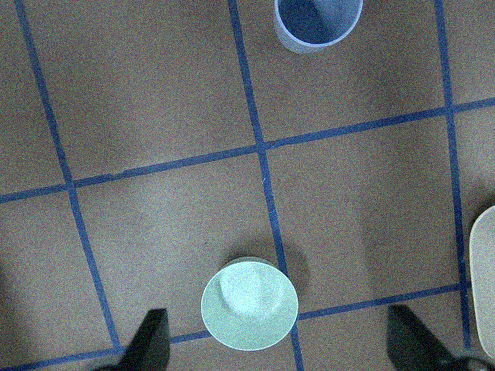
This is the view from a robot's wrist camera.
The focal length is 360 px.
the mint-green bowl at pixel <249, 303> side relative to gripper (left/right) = left
